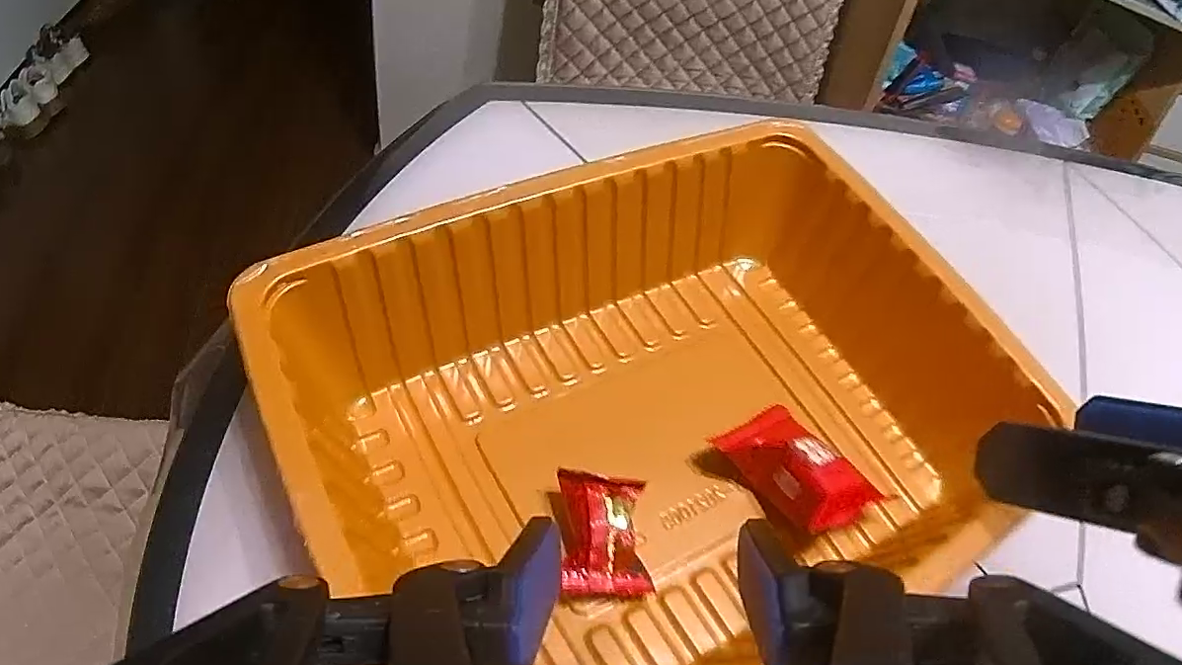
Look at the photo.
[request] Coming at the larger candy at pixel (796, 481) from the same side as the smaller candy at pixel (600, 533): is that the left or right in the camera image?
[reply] Left
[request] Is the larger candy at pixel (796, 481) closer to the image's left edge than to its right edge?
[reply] No
